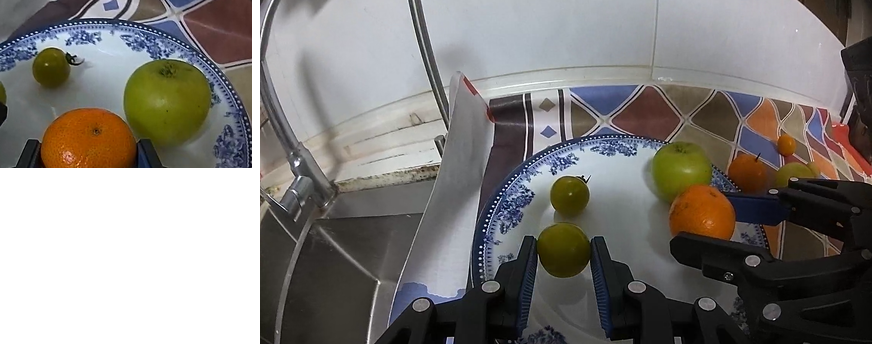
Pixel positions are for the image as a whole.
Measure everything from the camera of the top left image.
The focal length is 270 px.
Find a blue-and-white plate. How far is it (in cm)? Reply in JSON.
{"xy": [233, 166], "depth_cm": 13.0}
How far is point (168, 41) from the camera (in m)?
0.206
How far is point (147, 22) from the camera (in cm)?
24.8
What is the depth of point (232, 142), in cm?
14.0
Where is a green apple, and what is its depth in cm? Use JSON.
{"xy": [166, 101], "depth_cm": 13.1}
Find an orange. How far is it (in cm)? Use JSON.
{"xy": [89, 153], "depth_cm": 9.9}
